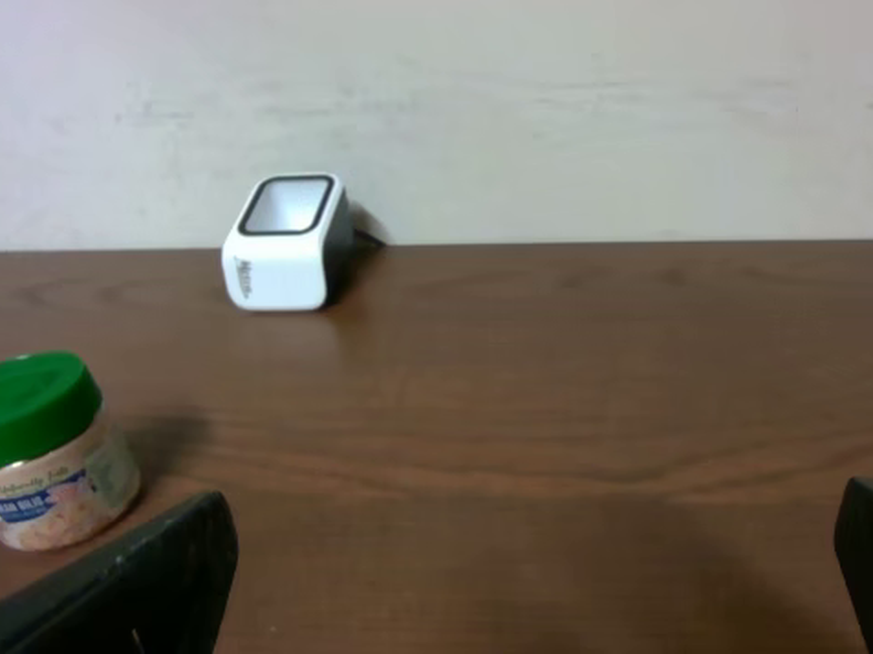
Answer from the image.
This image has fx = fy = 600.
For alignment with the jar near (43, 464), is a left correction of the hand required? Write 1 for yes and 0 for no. 1
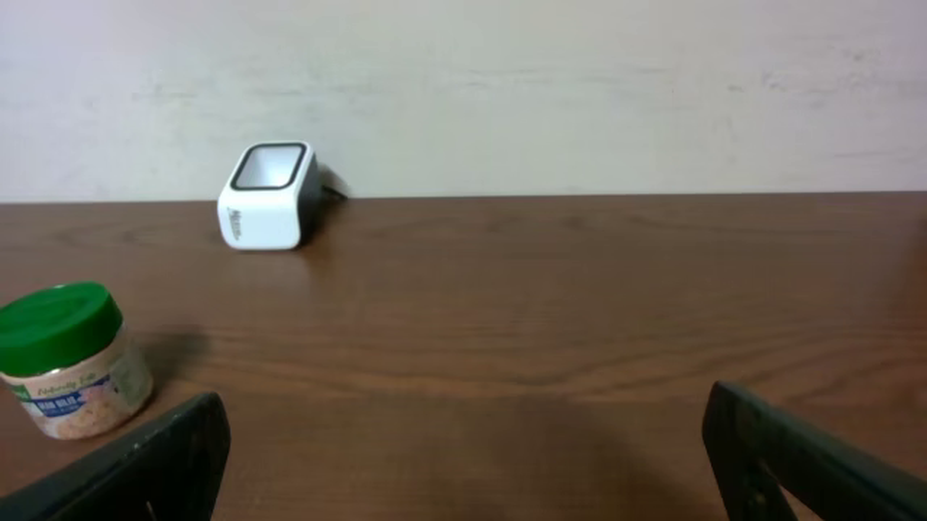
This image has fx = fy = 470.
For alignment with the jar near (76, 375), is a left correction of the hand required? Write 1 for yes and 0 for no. 1
